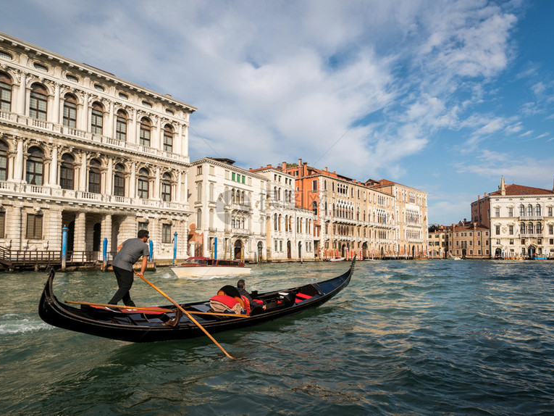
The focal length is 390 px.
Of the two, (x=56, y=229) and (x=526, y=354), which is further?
(x=56, y=229)

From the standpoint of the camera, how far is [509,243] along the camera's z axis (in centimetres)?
6277

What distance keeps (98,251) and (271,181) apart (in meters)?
19.3

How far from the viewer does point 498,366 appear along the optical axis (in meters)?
5.38

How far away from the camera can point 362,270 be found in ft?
92.0

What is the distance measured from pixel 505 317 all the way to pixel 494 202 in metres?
62.2

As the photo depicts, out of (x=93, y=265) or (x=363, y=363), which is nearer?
(x=363, y=363)

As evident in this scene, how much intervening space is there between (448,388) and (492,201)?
67.5m

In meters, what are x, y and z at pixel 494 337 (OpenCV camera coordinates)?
(3.83, 2.28, 7.01)

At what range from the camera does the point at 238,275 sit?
67.4 ft

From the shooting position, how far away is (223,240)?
32472 mm

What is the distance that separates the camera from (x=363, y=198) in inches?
2180

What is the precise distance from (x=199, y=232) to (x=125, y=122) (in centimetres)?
979

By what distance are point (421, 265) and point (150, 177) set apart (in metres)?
26.2

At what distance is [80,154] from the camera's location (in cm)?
2261

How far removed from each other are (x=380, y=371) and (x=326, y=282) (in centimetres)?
541

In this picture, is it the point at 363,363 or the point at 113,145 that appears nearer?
the point at 363,363

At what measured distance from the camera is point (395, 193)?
62.9 meters

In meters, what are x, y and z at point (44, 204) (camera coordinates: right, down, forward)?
(-12.28, -0.17, 20.64)

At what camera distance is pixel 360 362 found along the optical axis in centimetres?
554

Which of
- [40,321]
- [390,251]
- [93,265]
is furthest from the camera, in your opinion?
[390,251]

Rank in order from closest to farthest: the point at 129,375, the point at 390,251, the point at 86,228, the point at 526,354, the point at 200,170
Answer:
the point at 129,375
the point at 526,354
the point at 86,228
the point at 200,170
the point at 390,251

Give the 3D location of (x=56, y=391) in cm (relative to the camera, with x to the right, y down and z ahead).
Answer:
(-237, 197, 419)
